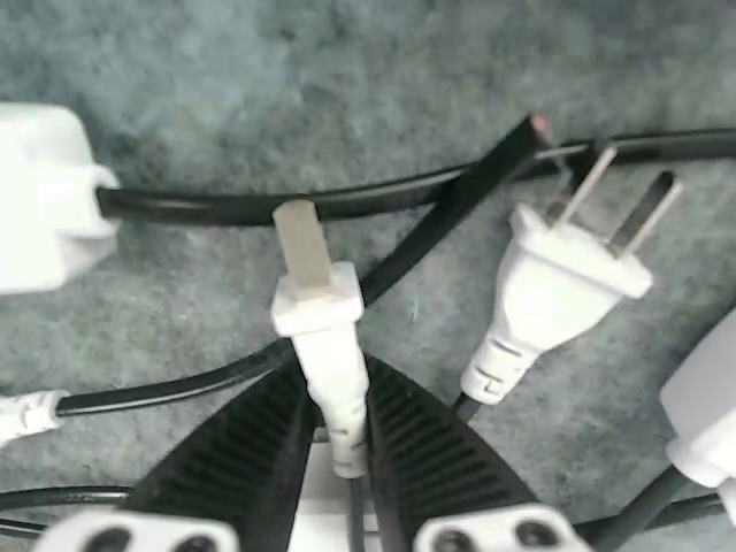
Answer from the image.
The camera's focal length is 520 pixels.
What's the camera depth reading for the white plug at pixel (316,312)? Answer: The camera is separated from the white plug at pixel (316,312) by 88 mm.
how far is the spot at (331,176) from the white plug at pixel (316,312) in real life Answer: The vector from the white plug at pixel (316,312) to the spot at (331,176) has a length of 28 mm.
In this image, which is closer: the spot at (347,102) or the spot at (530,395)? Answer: Checking the spot at (347,102) against the spot at (530,395), the one with less depth is the spot at (347,102).
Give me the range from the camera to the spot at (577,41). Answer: The z-distance from the camera to the spot at (577,41) is 85 mm.
